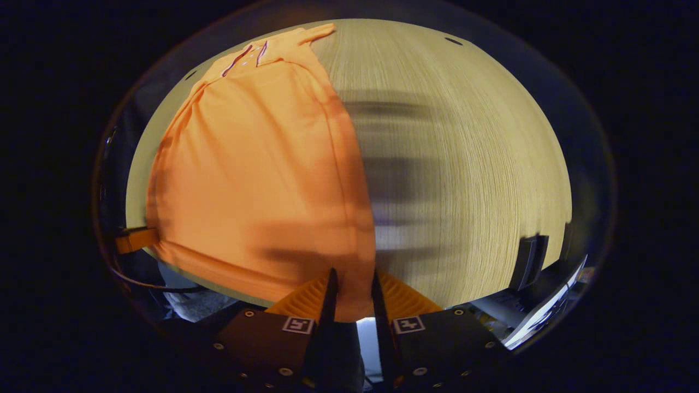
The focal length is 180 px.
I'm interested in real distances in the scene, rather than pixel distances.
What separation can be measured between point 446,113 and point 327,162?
0.146 m

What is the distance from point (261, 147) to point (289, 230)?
0.095 m

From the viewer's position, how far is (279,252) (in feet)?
0.456

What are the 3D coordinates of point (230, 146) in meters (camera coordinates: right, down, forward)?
(-0.132, -0.069, 0.149)

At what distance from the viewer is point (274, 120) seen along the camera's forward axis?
0.489ft

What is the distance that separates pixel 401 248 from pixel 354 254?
0.131ft

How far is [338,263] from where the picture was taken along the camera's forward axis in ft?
0.450

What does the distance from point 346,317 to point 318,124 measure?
0.208 metres

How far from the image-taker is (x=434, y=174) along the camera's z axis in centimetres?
14.4

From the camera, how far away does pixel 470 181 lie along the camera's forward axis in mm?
142

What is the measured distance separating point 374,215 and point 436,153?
3.51 inches

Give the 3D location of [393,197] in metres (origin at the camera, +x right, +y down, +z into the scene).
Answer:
(0.036, -0.003, 0.143)

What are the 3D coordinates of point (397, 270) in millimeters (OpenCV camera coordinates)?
(41, 68, 137)

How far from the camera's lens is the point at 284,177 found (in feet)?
0.473

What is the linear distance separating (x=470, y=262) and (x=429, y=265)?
4.9 centimetres

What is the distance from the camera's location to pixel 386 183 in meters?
0.145

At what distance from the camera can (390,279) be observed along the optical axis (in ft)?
0.382

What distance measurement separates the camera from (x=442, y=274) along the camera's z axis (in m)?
0.135
